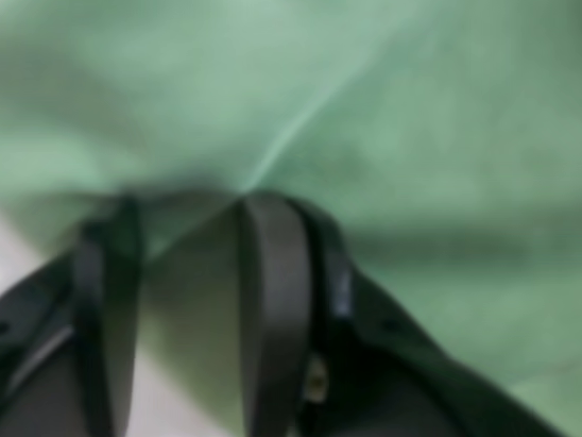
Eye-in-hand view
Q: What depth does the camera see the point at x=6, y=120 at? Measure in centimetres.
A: 10.3cm
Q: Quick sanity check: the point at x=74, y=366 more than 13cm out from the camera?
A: no
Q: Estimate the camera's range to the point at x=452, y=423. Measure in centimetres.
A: 6.6cm
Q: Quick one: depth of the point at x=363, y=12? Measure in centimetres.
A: 11.3cm
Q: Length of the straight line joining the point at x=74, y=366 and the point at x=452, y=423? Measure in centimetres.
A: 5.3cm
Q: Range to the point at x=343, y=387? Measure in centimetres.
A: 8.7cm
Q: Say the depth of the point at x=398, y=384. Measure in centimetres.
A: 7.5cm
